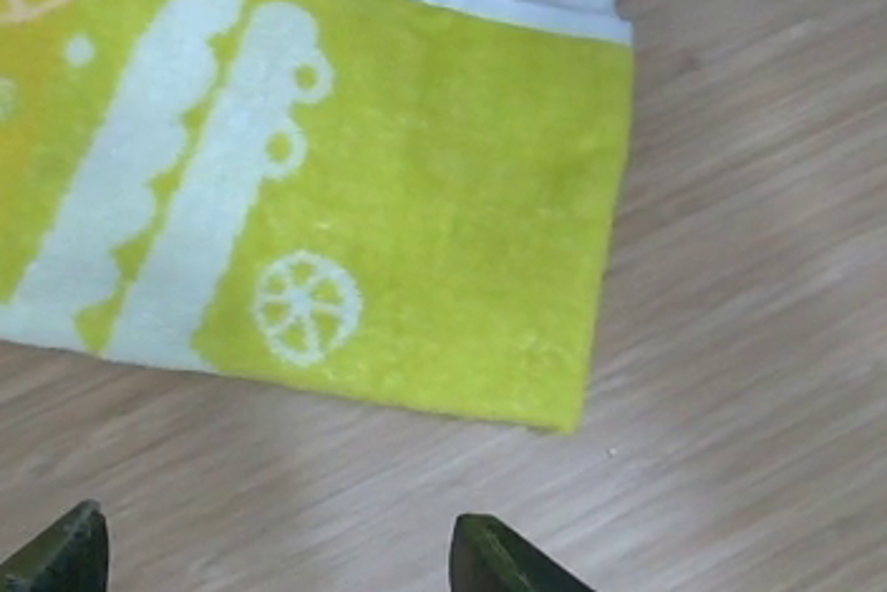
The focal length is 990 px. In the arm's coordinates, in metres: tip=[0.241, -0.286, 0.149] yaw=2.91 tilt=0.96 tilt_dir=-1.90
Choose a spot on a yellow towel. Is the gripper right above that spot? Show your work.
Yellow towel: at (31, 102)
Where the gripper would land: (223, 515)
Error right in the image ≈ -0.054 m
Error up in the image ≈ 0.111 m
Image right, in the arm's axes = (cos(yaw), sin(yaw)) = (cos(2.91), sin(2.91)) = (-0.973, 0.230)
Image up, in the arm's axes = (-sin(yaw), cos(yaw)) = (-0.230, -0.973)
Move = error right * image right + error up * image up = -0.054 * (-0.973, 0.230) + 0.111 * (-0.230, -0.973) = (0.027, -0.120) m
Goal = tip + move = (0.241, -0.286) + (0.027, -0.120) = (0.268, -0.406) m
Distance to move = sqrt(0.027^2 + (-0.120)^2) = 0.123 m
Lined up (within 0.02 m)? 0.123 >= 0.02, so no
